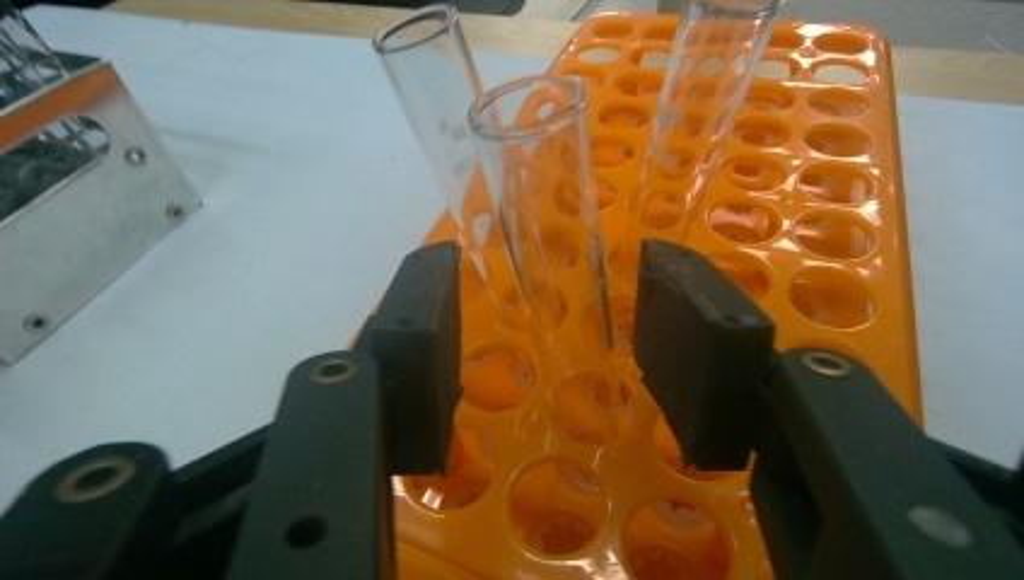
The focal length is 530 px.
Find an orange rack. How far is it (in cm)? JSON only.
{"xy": [571, 499], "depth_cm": 10.1}
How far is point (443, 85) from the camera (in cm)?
8.8
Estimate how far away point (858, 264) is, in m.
0.128
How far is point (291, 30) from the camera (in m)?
0.445
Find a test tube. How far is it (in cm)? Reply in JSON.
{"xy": [723, 32], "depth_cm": 8.5}
